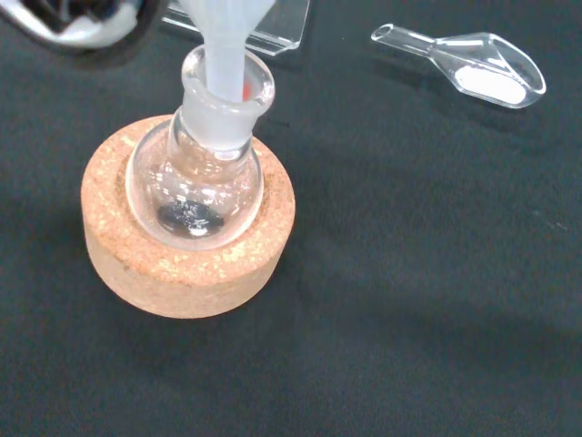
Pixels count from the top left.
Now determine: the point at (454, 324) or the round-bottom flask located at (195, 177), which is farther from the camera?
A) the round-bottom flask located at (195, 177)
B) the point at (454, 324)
B)
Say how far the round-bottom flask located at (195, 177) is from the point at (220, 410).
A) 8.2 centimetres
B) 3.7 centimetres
A)
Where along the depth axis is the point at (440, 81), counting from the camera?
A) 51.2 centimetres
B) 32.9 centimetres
B)
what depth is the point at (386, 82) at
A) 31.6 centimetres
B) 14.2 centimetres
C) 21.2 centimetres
A)
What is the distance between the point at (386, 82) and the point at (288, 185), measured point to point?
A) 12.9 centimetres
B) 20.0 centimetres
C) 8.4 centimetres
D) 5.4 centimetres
A)
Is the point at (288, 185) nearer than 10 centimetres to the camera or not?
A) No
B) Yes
A)
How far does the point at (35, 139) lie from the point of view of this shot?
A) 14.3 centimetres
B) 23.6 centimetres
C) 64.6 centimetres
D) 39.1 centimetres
B)
